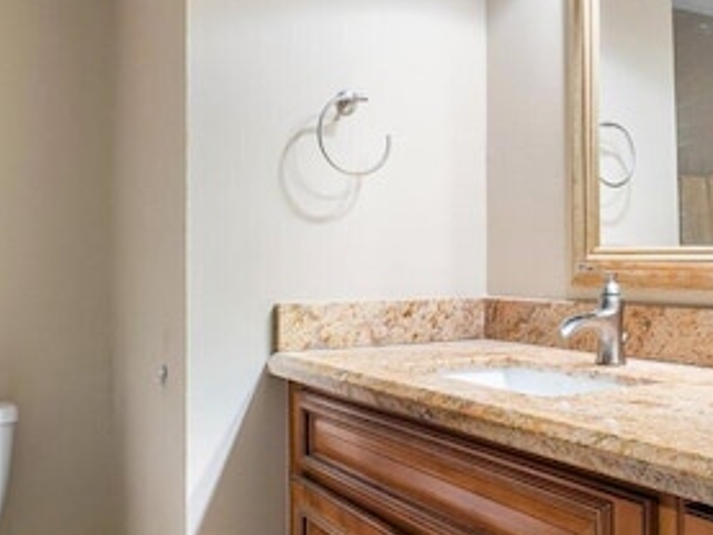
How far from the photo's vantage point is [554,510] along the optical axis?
0.95 meters

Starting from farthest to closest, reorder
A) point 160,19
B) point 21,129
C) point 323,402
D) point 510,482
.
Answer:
point 21,129, point 160,19, point 323,402, point 510,482

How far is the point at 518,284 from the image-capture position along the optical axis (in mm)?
1891

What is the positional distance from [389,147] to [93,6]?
97 cm

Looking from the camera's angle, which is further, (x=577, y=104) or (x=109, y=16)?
(x=109, y=16)

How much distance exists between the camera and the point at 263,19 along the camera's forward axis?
66.8 inches

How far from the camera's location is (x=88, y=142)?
7.12 ft

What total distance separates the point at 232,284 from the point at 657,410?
3.07 feet

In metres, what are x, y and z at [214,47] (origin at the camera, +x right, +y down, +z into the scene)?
(-0.29, -0.46, 1.64)

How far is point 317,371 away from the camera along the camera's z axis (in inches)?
57.7

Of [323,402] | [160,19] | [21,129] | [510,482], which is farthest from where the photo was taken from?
[21,129]

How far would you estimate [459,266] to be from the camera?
6.39 ft

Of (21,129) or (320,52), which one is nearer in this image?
(320,52)

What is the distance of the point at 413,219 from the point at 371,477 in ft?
2.40

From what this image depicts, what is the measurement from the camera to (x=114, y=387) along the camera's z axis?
85.5 inches

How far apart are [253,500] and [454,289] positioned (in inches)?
27.6

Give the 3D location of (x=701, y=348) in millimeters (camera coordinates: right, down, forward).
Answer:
(654, 153, 1429)

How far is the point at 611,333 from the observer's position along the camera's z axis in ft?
4.83

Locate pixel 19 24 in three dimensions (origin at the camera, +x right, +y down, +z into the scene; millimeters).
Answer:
(-887, -642, 2096)

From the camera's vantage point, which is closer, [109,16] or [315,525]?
[315,525]

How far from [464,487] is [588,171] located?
870 mm

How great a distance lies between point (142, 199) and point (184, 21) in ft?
1.53

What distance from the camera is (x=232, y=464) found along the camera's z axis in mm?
1660
